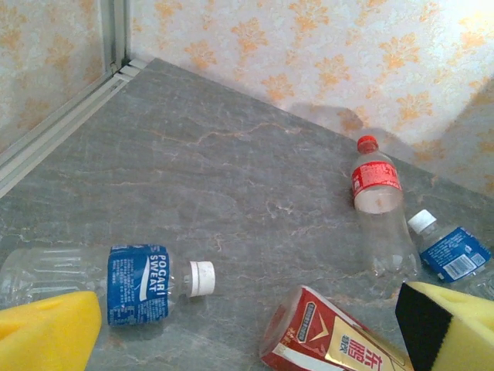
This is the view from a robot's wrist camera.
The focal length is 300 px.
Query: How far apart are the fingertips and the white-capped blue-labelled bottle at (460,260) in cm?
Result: About 37.8 centimeters.
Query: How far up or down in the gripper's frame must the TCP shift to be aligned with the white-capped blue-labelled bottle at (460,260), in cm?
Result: 16.6 centimeters down.
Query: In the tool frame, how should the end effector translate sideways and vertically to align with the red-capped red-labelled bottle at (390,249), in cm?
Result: 16.2 centimeters right, 14.2 centimeters down.
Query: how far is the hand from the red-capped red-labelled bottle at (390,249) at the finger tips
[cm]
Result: About 30.2 centimeters.
